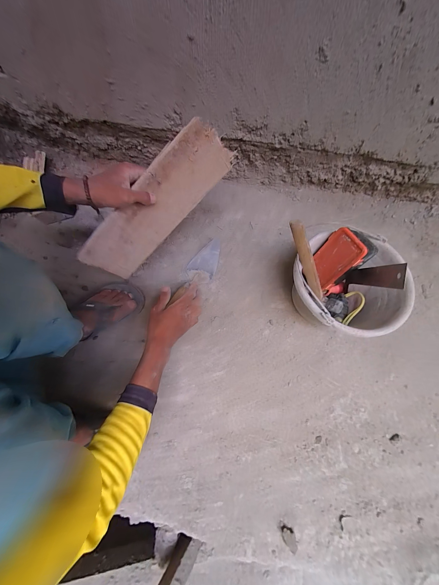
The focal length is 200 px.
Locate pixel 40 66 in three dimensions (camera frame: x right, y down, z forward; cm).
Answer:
(-37.2, -47.2, 42.7)

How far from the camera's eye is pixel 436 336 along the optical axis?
55.5 centimetres

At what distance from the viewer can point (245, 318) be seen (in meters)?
0.57

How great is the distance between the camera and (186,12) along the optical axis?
34.9 centimetres

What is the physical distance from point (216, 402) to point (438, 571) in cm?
53.2

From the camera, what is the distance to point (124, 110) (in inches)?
19.50

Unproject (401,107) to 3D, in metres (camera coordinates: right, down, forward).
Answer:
(0.372, -0.378, 0.419)

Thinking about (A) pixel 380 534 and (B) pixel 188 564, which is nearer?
(A) pixel 380 534

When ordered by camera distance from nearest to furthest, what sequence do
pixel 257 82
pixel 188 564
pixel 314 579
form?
pixel 257 82, pixel 188 564, pixel 314 579

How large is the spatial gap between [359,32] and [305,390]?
704 millimetres

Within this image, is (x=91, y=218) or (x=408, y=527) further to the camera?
(x=91, y=218)

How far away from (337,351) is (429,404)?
0.24m

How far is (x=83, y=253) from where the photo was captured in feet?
1.28

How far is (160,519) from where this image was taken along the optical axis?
1.471 feet

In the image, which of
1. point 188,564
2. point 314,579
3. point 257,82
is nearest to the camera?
point 257,82

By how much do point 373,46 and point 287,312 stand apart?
20.84 inches

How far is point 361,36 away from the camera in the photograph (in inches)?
13.54

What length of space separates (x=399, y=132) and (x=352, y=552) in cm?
90.9

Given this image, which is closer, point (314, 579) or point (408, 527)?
point (408, 527)

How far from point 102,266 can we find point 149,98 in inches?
15.71

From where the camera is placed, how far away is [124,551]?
20.98 inches

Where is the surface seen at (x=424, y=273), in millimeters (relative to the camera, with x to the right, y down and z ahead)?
(597, -56, 597)

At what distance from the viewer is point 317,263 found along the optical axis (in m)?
0.49
